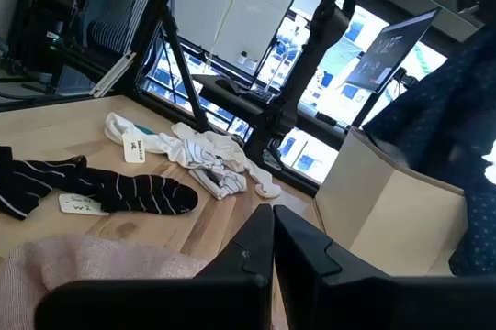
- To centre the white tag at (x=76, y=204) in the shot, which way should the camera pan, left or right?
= left
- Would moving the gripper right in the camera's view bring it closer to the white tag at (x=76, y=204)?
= no
